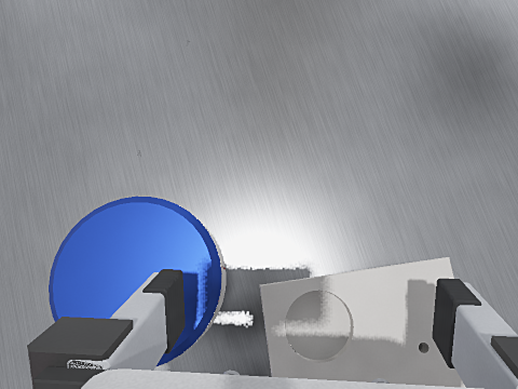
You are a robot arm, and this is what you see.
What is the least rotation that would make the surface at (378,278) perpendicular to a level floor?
90 deg.

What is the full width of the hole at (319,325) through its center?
0.030m.

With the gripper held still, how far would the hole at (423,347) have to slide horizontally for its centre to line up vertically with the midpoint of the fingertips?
0.057m.

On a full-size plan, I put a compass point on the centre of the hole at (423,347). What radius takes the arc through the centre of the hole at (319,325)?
0.046m.

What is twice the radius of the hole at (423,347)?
0.005m.

